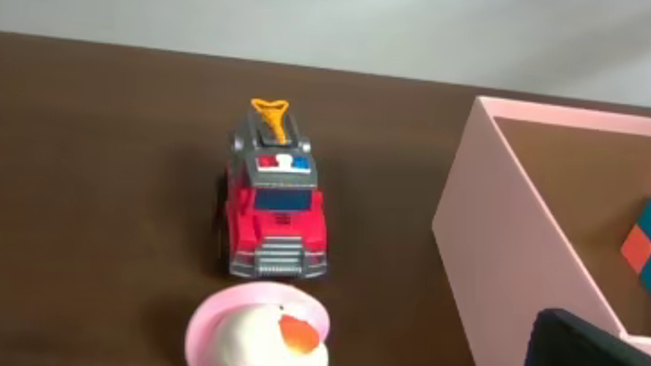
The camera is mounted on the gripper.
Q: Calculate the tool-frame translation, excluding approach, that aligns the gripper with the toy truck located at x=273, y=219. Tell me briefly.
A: Move the gripper 1.0 centimeters right and 10.8 centimeters down.
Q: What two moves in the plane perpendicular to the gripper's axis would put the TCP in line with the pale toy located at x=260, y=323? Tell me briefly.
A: Move 0.3 centimeters right and 11.0 centimeters down.
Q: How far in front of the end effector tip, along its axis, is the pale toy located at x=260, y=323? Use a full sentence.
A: The along-axis distance from the fingertips to the pale toy located at x=260, y=323 works out to 12.0 centimeters.
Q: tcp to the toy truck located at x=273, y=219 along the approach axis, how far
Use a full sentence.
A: The forward distance from the fingertips along the gripper's axis to the toy truck located at x=273, y=219 is 19.5 centimeters.
